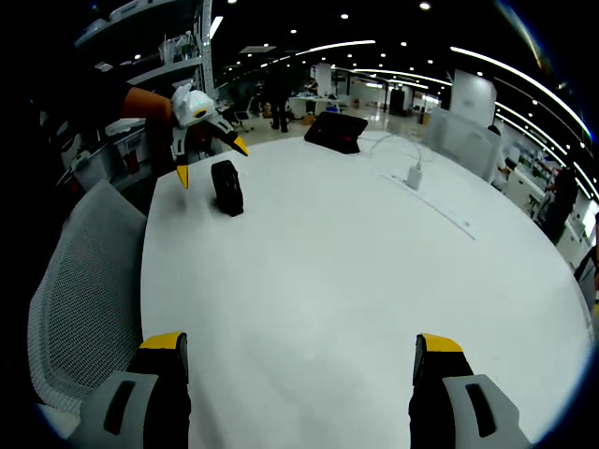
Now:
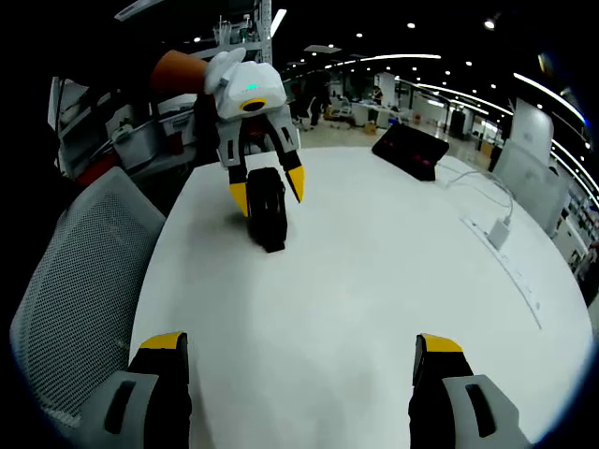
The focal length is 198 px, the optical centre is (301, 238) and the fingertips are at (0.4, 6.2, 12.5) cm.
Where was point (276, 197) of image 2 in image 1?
[233, 178]
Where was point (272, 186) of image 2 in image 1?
[229, 170]
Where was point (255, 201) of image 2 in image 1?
[219, 182]
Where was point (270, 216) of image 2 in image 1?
[230, 193]
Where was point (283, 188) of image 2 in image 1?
[237, 171]
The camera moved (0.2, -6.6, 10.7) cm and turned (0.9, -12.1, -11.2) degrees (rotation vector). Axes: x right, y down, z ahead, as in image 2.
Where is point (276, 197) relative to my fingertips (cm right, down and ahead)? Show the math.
Match in image 1: (233, 178)
Lens distortion: too large to triangulate
Depth by eye ≈ 23.6 cm
Right of the camera = (x - centre x) * depth / focal length = (276 - 301) * 23.6 / 198 = -3.0 cm
Down from the camera = (y - centre y) * depth / focal length = (197 - 238) * 23.6 / 198 = -4.9 cm
From the fingertips = (right, down, depth) - fingertips = (-3.0, -4.9, 23.6) - (0.4, 6.2, 12.5) = (-3.4, -11.1, 11.1) cm
Between the fingers? no
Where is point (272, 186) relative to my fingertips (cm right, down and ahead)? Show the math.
Match in image 1: (229, 170)
Lens distortion: too large to triangulate
Depth by eye ≈ 24.0 cm
Right of the camera ≈ -3.6 cm
Down from the camera ≈ -6.5 cm
From the fingertips = (right, down, depth) - fingertips = (-3.6, -6.5, 24.0) - (0.4, 6.2, 12.5) = (-4.0, -12.7, 11.5) cm
Between the fingers? no
